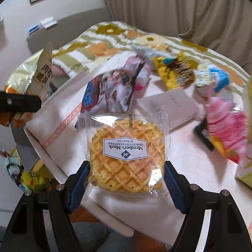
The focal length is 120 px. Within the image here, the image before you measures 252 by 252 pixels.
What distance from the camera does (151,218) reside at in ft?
0.400

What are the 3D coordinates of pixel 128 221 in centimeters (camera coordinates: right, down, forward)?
(0.3, 12.8, 12.1)

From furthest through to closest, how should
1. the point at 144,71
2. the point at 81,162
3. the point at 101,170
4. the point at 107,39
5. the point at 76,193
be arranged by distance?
the point at 107,39, the point at 144,71, the point at 81,162, the point at 101,170, the point at 76,193

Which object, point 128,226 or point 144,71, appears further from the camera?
point 144,71

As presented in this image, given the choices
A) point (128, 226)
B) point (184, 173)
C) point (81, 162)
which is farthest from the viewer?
point (81, 162)

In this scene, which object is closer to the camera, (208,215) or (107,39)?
(208,215)

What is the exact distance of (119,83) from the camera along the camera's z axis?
0.164 metres

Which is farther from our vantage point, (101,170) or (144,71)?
(144,71)

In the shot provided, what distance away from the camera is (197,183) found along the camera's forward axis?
0.140 metres

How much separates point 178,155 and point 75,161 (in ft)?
0.549

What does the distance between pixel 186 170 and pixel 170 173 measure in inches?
3.46

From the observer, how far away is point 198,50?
0.757m

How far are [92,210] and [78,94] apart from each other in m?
0.247

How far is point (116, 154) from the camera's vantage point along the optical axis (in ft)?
0.336

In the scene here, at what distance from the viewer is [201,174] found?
14.6 cm

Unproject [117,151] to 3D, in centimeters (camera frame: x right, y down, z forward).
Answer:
(-0.8, 2.3, 10.3)

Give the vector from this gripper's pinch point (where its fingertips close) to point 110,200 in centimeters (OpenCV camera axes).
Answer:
(-2.3, 6.0, 1.4)

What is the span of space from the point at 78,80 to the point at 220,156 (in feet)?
1.129

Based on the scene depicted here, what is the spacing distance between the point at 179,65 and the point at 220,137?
0.169m

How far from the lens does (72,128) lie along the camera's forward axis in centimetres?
21.5

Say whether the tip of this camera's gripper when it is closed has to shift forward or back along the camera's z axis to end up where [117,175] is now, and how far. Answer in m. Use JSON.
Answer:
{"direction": "back", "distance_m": 0.032}

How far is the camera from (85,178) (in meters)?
0.088

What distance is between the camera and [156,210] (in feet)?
0.420

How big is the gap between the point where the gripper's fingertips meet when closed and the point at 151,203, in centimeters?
6.9

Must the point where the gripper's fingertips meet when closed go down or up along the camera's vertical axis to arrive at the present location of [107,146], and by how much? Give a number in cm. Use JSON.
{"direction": "up", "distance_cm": 2.5}

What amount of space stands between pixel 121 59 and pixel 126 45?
0.689 meters

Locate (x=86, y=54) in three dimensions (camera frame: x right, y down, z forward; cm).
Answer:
(-26.1, -48.3, 67.0)
